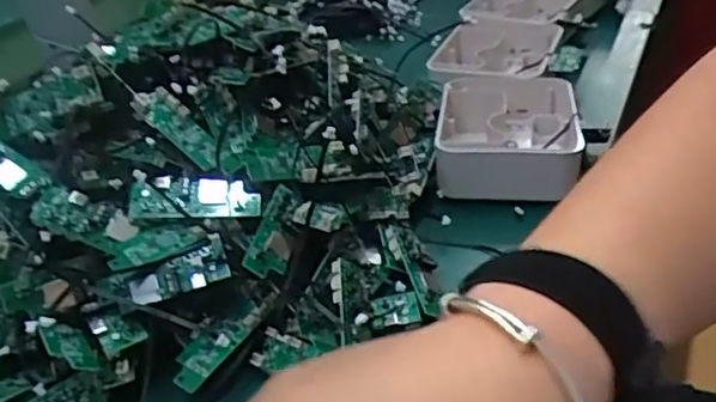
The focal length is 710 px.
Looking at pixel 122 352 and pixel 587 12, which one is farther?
pixel 587 12

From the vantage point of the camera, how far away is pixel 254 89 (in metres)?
0.447

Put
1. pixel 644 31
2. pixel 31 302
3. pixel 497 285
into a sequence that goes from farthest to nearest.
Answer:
pixel 644 31
pixel 31 302
pixel 497 285

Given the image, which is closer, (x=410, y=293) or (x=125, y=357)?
(x=125, y=357)

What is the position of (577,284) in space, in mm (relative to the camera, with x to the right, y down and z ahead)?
(72, 27, 234)

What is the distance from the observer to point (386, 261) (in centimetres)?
43.5

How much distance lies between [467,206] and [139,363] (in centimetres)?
24.2

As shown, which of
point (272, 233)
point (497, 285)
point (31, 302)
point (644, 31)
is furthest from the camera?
point (644, 31)

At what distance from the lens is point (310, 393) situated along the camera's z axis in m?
0.205

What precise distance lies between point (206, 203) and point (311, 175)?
7.0 centimetres

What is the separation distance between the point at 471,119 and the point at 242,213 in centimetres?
23.8

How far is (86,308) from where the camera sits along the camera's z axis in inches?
14.56

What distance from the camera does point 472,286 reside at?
247mm

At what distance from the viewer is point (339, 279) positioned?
0.388 meters

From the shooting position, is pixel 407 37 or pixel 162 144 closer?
pixel 162 144

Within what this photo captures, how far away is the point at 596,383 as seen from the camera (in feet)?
0.705

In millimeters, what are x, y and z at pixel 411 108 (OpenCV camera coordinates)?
(40, -70, 535)

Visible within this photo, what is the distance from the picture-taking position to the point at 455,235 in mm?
467

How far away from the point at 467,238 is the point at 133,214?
0.209 metres

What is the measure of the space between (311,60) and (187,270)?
0.609ft

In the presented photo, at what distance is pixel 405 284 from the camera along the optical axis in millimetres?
413

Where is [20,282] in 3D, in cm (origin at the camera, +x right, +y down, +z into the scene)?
(-16.7, 4.1, 35.2)

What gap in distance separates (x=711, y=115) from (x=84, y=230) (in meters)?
0.305
